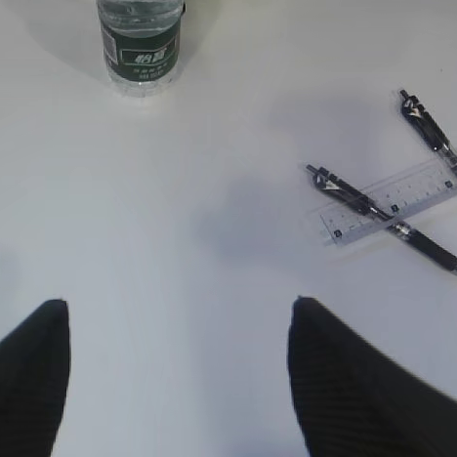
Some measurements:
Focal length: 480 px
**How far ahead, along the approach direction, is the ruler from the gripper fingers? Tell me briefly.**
The remaining forward travel before the fingers are even with the ruler is 10.6 inches.

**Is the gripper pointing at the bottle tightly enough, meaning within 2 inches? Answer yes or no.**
No.

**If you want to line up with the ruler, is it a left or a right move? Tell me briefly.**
Measured against the claw, the ruler lies right.

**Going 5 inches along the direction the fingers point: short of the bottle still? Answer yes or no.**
Yes.

